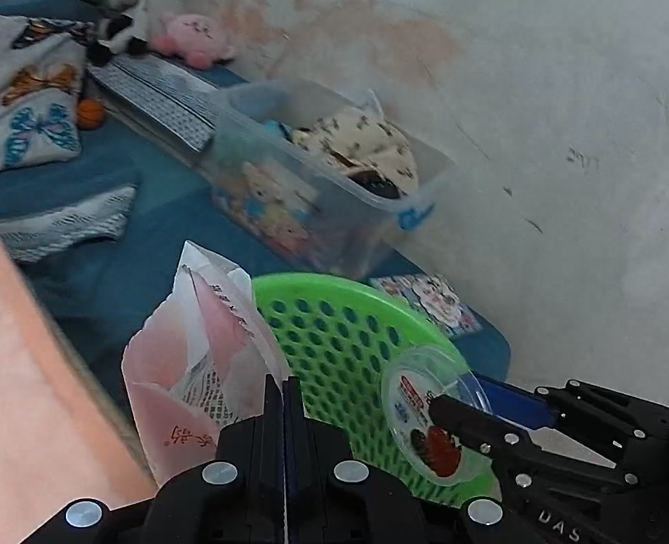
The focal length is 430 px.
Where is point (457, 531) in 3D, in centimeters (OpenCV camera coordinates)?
(2.5, 4.8, 6.8)

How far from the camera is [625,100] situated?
24.05 inches

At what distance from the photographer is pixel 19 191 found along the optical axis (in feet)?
2.45

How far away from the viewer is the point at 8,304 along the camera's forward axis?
0.26m

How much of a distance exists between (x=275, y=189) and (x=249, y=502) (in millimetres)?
738

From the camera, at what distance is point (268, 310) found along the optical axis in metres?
0.39

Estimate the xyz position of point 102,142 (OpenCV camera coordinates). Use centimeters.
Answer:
(-59.2, -34.4, 96.8)

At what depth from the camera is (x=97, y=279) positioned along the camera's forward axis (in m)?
0.66

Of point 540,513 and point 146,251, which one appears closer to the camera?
point 540,513

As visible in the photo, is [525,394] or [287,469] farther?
[525,394]

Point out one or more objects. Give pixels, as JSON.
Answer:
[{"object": "green mesh basket", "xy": [333, 322]}]

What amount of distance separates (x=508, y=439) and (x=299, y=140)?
78.5cm

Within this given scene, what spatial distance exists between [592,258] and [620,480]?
76.0cm

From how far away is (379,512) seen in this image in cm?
6.9

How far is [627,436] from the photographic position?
167mm

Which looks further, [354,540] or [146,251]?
[146,251]

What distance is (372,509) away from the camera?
0.07 m

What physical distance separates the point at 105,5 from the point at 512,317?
1.40 m
